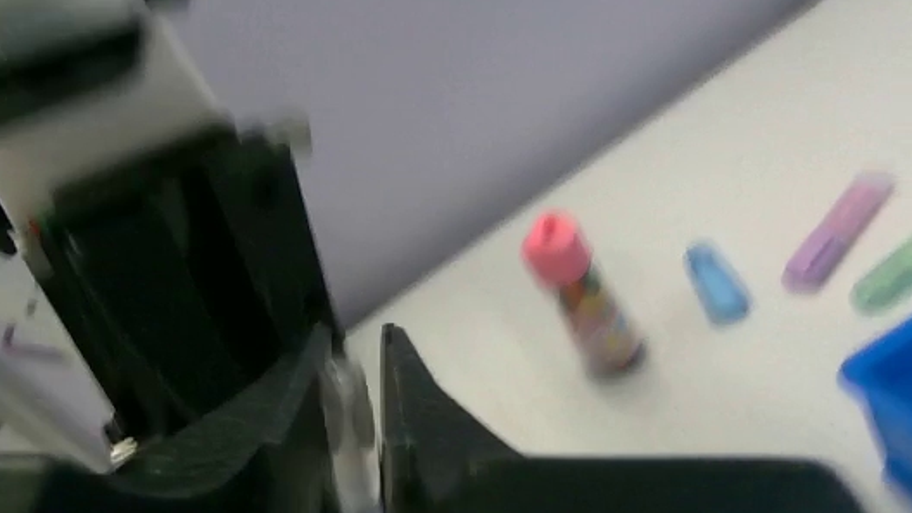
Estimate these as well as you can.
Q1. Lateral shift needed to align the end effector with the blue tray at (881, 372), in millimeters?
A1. Best guess: 241 mm to the right.

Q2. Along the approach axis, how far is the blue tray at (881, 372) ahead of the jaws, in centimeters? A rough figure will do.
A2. It's 8 cm.

